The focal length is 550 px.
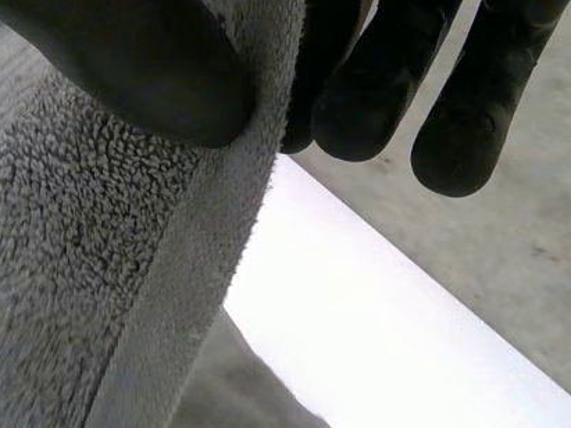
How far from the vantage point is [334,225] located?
2.082 ft

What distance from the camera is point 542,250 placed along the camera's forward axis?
0.619 metres

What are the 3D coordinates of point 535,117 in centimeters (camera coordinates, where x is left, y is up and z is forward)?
(-27.4, 10.6, 59.7)

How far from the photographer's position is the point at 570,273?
2.001ft

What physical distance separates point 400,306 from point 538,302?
0.573ft

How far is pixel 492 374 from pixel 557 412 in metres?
0.084

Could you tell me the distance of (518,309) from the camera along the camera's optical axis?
2.101ft

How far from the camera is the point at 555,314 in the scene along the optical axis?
0.625 m

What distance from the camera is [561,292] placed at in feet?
2.024

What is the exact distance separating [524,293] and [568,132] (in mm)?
188

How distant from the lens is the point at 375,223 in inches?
27.42

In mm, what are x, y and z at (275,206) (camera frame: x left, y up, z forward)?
(11, 9, 602)

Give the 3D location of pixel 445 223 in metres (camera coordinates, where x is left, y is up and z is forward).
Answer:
(-0.191, -0.010, 0.659)

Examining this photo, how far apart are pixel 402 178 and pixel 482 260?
0.443 feet

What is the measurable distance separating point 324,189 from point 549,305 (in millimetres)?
293

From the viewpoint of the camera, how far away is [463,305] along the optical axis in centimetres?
66.1

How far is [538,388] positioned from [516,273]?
4.98 inches

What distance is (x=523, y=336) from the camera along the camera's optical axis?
0.643 meters
